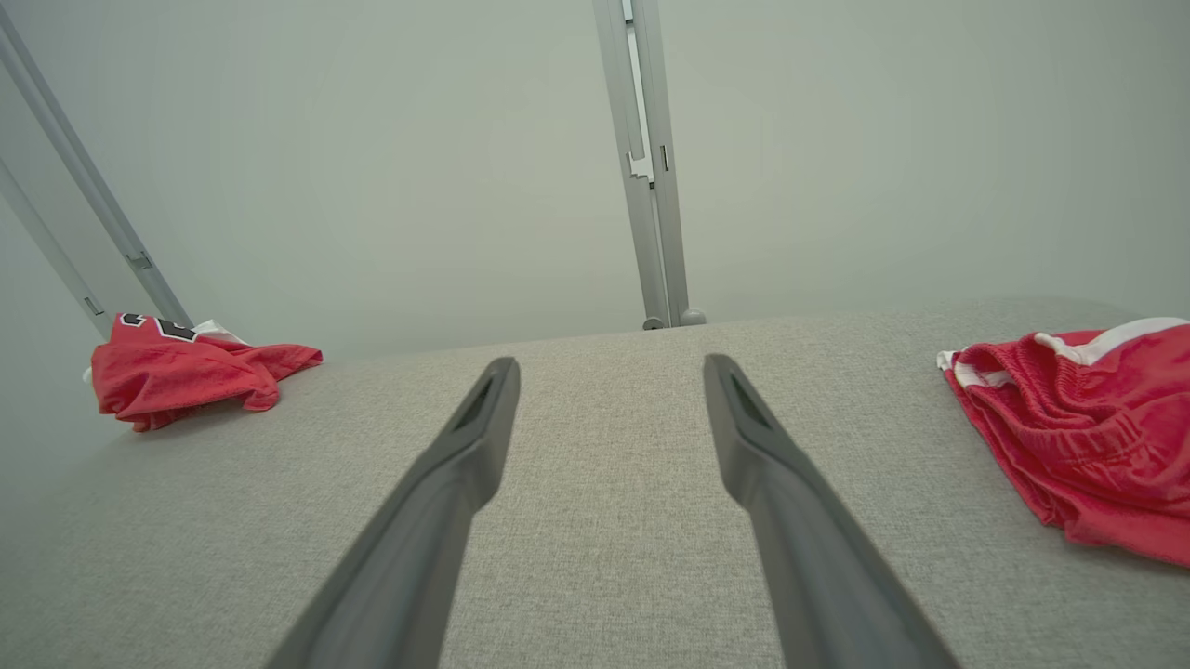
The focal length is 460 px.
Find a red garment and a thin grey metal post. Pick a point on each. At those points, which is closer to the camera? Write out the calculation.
Red garment: at (167, 370), depth: about 43.4 cm
Thin grey metal post: at (125, 242), depth: about 87.1 cm
Depths: 43.4 < 87.1
Closer to the camera: red garment
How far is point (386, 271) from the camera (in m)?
0.824
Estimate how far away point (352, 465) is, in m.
0.349
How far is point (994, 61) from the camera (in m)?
0.534
